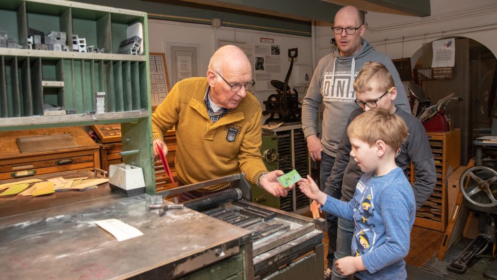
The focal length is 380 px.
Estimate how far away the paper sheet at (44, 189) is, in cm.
166.7
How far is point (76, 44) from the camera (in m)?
1.267
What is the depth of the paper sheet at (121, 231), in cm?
110.4
